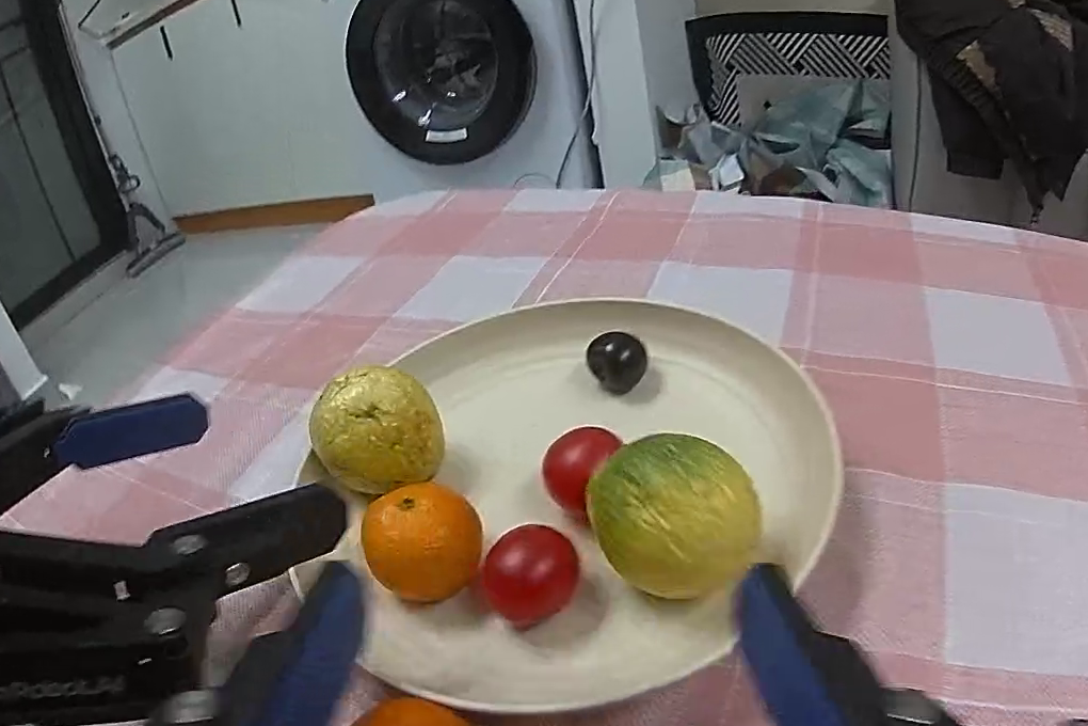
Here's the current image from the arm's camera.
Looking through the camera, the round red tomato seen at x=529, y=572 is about 190 millimetres away.
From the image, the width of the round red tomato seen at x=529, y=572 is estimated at 30 millimetres.
